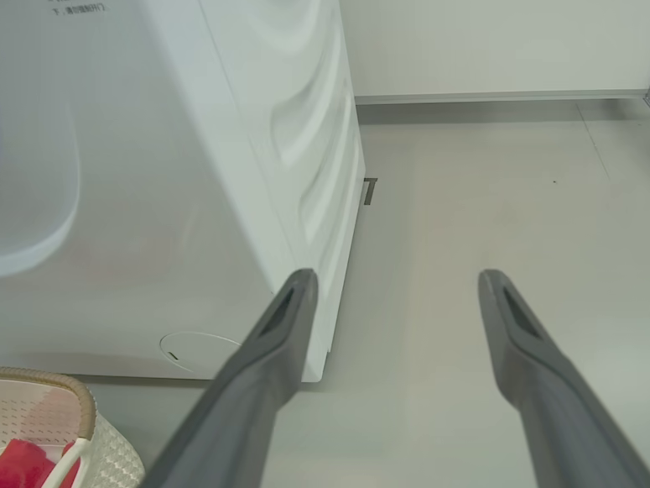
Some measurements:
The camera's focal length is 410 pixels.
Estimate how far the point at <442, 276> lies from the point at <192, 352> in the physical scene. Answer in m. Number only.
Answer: 0.349
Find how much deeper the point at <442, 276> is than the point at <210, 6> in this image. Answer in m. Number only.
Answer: 0.313
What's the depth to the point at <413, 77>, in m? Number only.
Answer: 0.825
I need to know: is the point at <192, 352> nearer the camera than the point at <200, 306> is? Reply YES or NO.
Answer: NO
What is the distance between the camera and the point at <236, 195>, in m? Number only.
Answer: 0.303
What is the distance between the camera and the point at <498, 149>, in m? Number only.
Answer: 0.806
